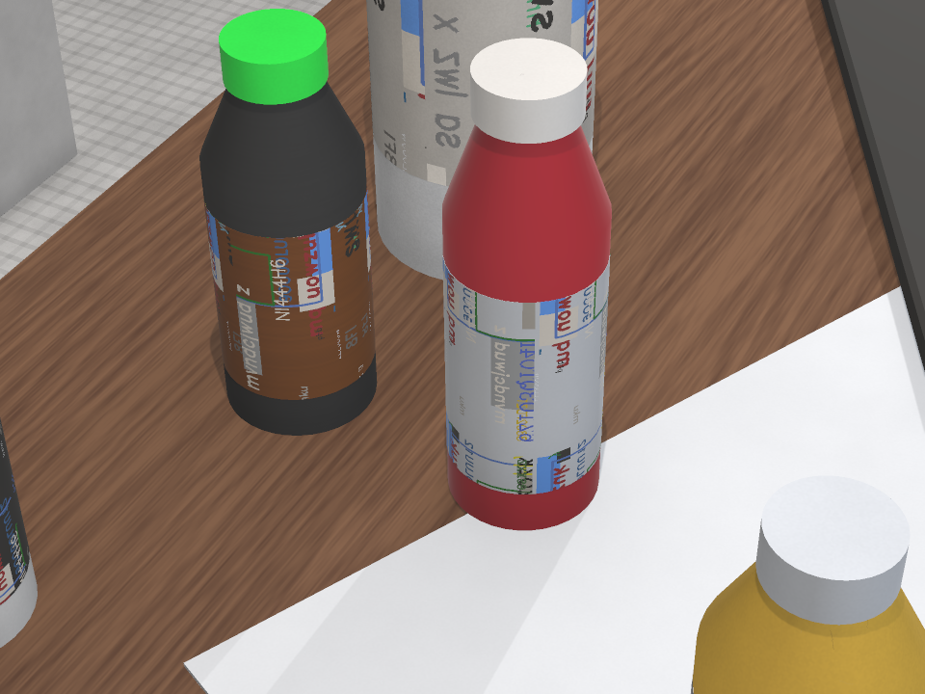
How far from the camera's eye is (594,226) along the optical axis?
1.675ft

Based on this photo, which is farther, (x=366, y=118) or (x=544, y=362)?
(x=366, y=118)

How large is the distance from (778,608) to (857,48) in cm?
40.2

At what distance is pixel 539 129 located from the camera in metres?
0.489

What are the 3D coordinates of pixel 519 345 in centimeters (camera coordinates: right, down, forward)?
(1.6, 0.0, 52.4)

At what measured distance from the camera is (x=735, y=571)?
0.556 metres

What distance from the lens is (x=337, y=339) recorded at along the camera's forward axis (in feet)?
1.920

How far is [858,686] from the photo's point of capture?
1.301 ft

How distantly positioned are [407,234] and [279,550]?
0.463 ft

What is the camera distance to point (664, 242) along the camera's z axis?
2.228 feet

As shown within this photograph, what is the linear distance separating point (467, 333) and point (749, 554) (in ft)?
0.357

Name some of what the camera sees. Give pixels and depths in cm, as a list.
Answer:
- bottle (288,230): 55.3 cm

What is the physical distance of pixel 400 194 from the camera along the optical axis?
2.142 feet

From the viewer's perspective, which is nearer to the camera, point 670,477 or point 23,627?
point 23,627

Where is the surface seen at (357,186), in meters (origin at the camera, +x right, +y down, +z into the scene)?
(-0.030, -0.047, 0.561)

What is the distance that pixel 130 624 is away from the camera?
54.5 centimetres

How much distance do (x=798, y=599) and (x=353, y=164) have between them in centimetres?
22.0

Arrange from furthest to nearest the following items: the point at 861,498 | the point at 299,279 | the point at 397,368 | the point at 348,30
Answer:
1. the point at 348,30
2. the point at 397,368
3. the point at 299,279
4. the point at 861,498
